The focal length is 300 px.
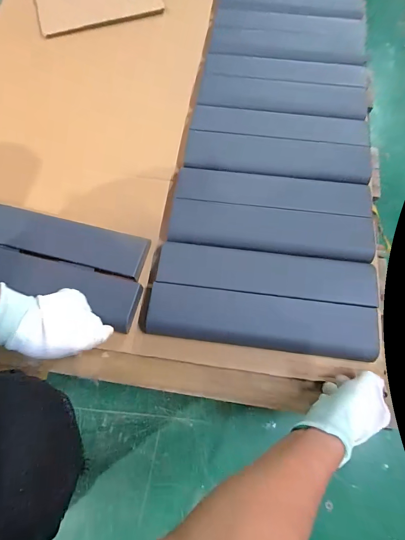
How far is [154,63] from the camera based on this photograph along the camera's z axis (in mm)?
842

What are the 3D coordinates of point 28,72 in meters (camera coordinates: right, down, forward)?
(-0.493, -0.561, 0.857)

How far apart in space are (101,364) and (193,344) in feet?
0.450

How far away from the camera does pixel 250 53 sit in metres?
0.635

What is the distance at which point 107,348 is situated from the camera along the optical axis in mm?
448

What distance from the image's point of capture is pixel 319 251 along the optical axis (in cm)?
47.5

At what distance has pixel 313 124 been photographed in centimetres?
56.1

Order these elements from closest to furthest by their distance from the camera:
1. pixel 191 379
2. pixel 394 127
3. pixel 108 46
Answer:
pixel 191 379 → pixel 394 127 → pixel 108 46

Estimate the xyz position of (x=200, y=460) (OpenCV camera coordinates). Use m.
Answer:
(-0.002, 0.311, 0.492)

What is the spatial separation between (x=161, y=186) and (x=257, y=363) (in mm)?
343

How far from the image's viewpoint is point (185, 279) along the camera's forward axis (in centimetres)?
45.2

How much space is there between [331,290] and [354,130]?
0.323 metres

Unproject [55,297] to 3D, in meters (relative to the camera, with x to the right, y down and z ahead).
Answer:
(-0.184, 0.034, 0.380)

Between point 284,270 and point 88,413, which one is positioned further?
point 88,413

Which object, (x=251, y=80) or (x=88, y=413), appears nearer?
(x=88, y=413)

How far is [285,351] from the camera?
1.442 ft

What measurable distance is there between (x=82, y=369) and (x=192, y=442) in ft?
0.729

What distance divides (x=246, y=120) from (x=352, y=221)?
10.69 inches

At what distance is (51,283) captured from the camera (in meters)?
0.451

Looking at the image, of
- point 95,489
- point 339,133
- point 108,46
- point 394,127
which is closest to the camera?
point 95,489

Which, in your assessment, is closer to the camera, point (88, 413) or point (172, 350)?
point (172, 350)

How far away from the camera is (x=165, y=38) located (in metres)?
0.776

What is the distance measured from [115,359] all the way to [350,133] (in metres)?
0.562
